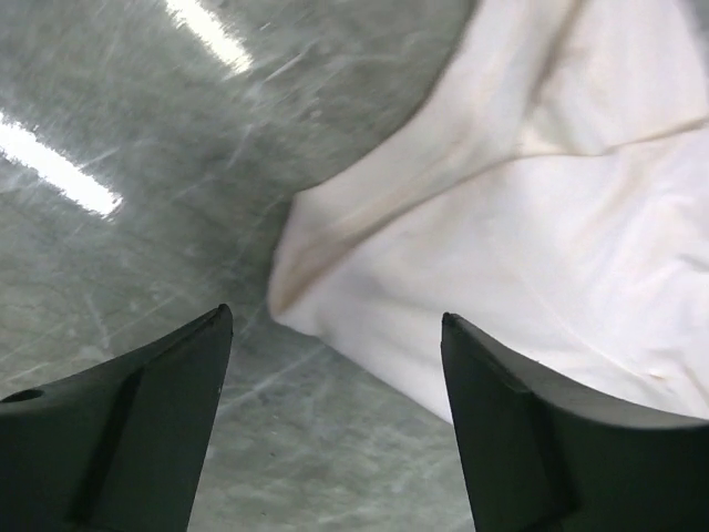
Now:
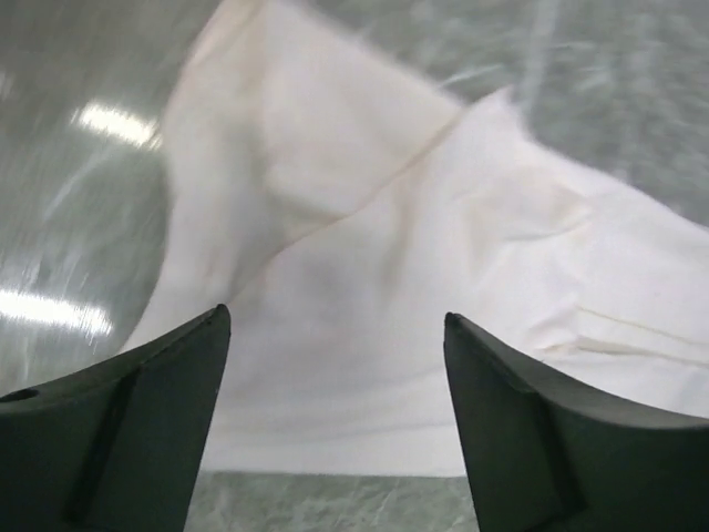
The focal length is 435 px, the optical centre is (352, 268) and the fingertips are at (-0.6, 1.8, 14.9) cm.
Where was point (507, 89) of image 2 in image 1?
out of view
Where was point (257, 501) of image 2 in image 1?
[349, 406]
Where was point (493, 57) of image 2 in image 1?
out of view
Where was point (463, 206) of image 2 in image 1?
[669, 203]
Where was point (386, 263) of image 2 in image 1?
[588, 220]
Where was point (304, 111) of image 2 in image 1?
[614, 31]
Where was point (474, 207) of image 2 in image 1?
[671, 210]
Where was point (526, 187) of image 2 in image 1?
out of view
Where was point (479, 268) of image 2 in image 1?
[645, 270]
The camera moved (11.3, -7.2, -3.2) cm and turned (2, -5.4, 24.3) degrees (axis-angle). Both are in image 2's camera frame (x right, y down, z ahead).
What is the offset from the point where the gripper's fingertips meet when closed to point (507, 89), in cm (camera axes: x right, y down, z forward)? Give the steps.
In image 1: out of view, so can't triangulate
Depth by eye ≈ 28.2 cm
Right of the camera = (x - centre x) · depth / focal length = (507 - 352) · 28.2 / 435 = 10.0 cm
Down from the camera = (y - centre y) · depth / focal length = (89 - 268) · 28.2 / 435 = -11.6 cm
From the fingertips = (right, down, depth) - fingertips = (10.0, -11.6, 28.2) - (-0.6, 1.8, 14.9) = (10.6, -13.4, 13.3) cm
If I closed now, would that point be between the fingertips? no
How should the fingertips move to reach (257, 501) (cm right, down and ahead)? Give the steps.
In image 1: (349, 406)
Lens distortion: small
Corrected for the turn = (349, 406) rotated by (-2, 5.4, -24.3) degrees = (451, 404)
Parallax in x = 451 - 257 = 194 px
Pixels from centre = 451 - 352 = 99 px
Depth = (focal length · move right - pixels from centre · move ahead) / parallax = (435 · 11.3 - 99 · (-3.2)) / 194 = (4915.5 - (-316.8)) / 194 = 5232.3 / 194 = 27.0 cm
Right of the camera ≈ -6.0 cm
Down from the camera ≈ 14.6 cm
From the fingertips = (right, down, depth) - fingertips = (-6.0, 14.6, 27.0) - (-0.6, 1.8, 14.9) = (-5.4, 12.8, 12.1) cm
If I closed now, would that point be between the fingertips? no
